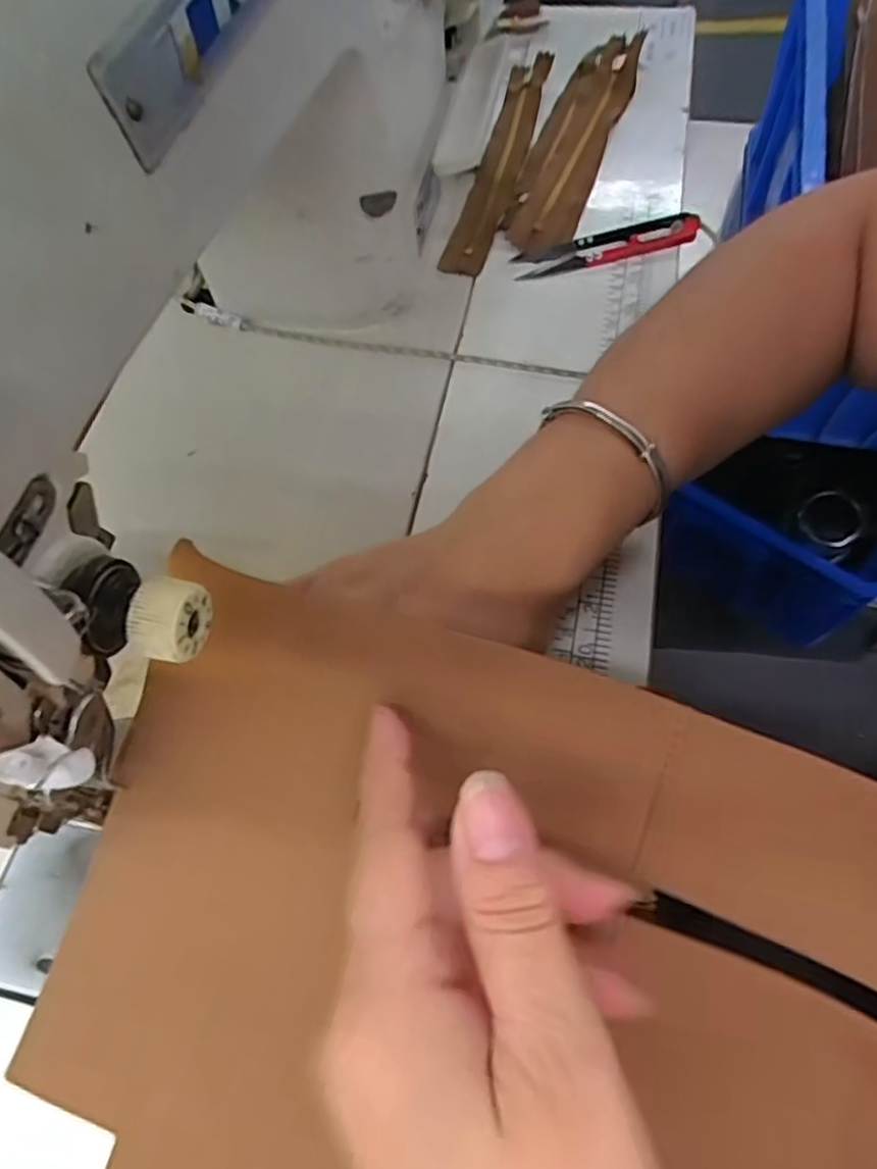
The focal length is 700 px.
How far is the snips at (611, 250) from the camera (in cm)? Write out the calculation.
Endpoints: (517, 275), (707, 228)
Actual span ≈ 11.3 cm
Apparent span = √((707 - 517)² + (275 - 228)²) = 196 px
Depth = focal length · actual span / apparent span = 700 · 11.3 / 196 = 40.4 cm
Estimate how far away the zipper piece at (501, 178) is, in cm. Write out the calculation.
Endpoints: (543, 52), (459, 274)
Actual span ≈ 15.3 cm
Apparent span = √((543 - 459)² + (274 - 52)²) = 237 px
Depth = focal length · actual span / apparent span = 700 · 15.3 / 237 = 45.2 cm
